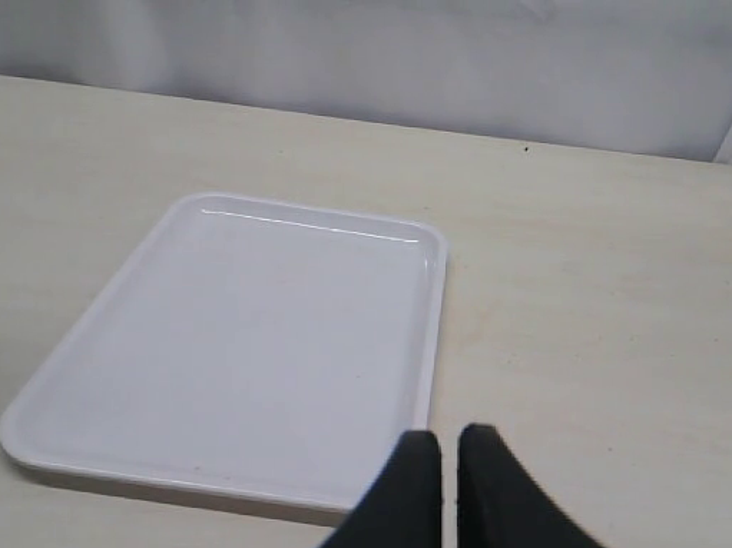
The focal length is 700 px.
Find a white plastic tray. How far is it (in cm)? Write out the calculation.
Pixel: (252, 361)
Endpoints: (76, 323), (432, 375)
Size in the image = sqrt((432 - 76)**2 + (375 - 323)**2) = 360 px
Actual size ~ 19.9 cm
Depth = focal length * actual size / size in the image = 700 * 19.9 / 360 = 38.7 cm
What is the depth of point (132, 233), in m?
0.49
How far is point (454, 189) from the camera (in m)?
0.60
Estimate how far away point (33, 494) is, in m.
0.32
